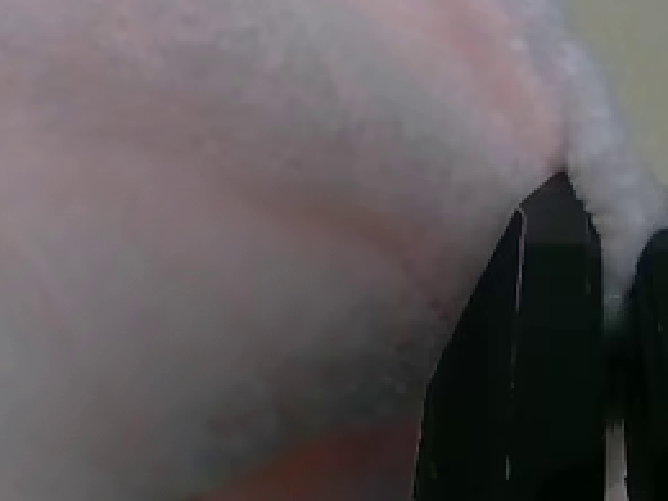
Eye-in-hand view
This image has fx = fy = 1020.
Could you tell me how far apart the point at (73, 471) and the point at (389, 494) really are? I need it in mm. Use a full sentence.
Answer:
From the point at (73, 471) to the point at (389, 494) it is 37mm.
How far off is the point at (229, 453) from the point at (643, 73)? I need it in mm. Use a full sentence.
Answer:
The segment joining the point at (643, 73) and the point at (229, 453) has a length of 96mm.
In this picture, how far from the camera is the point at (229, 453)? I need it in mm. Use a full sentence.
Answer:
The camera is separated from the point at (229, 453) by 123mm.
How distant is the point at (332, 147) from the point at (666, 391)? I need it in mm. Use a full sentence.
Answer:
Taking depth into account, the point at (666, 391) and the point at (332, 147) are 52mm apart.
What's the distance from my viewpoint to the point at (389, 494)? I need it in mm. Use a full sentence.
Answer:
The camera sees the point at (389, 494) at a depth of 129mm.
